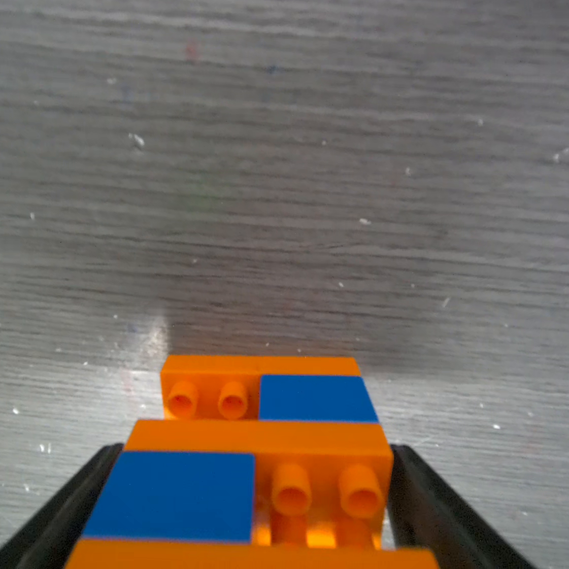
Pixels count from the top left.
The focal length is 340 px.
left-right and up-down from the gripper's centerline to the orange-and-blue lego at (257, 434)	left 0.3 centimeters; up 1.7 centimeters
camera-to-orange-and-blue lego at (257, 434) distance	8.3 centimeters
